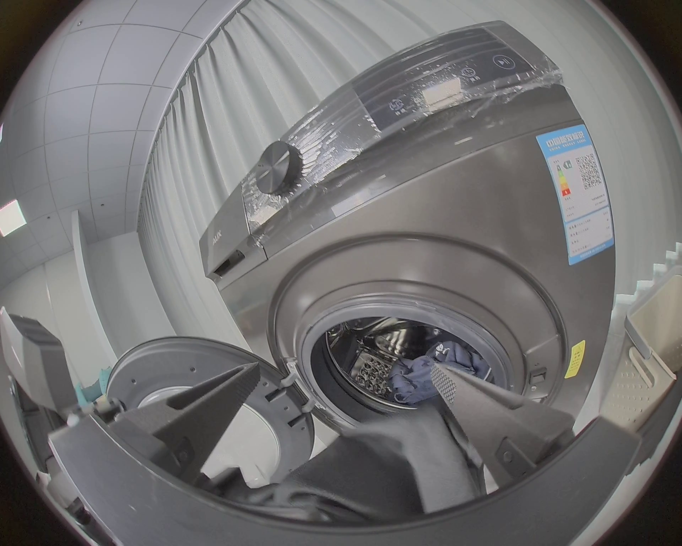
Operator: What's the straight distance from the point at [496, 198] over to the point at [492, 160], in centimeters?
Robot: 3.0 cm
Operator: What's the straight distance from the point at [175, 269] over to the point at [463, 328], in centimeters?
Robot: 259.5 cm
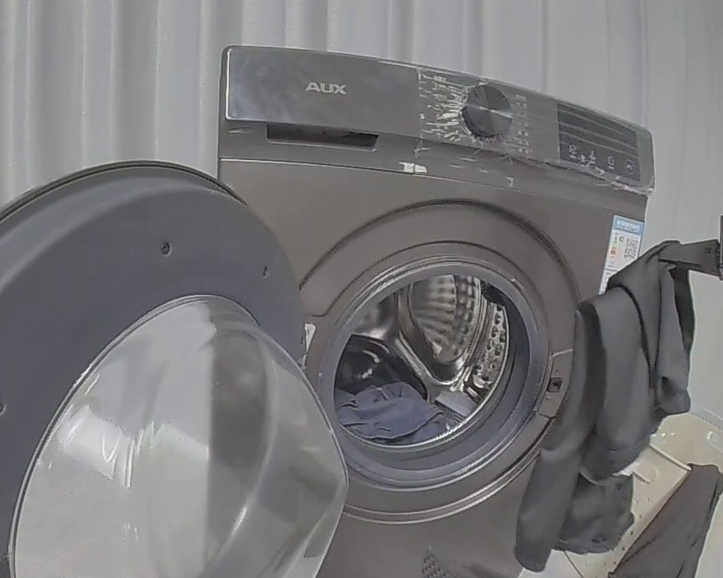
Operator: What's the straight distance from the point at [286, 73] over to the point at [66, 38], in centimeters?
Robot: 69.6 cm
Operator: What's the straight distance from the point at [381, 79] over to the point at [106, 174], in centimeters?
Robot: 35.8 cm
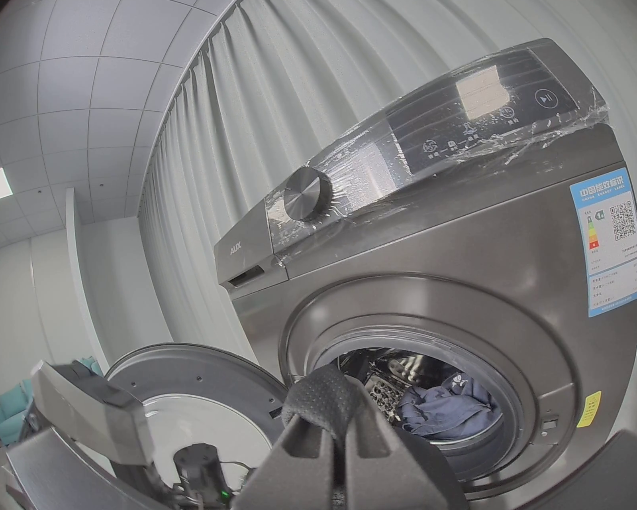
Operator: What's the straight distance from the point at [176, 364] over to the point at [359, 104], in centimeters?
Robot: 94.2 cm
Operator: What's the straight distance from the point at [446, 397] over to the point at [216, 102], in centimeters?
Robot: 199.3 cm
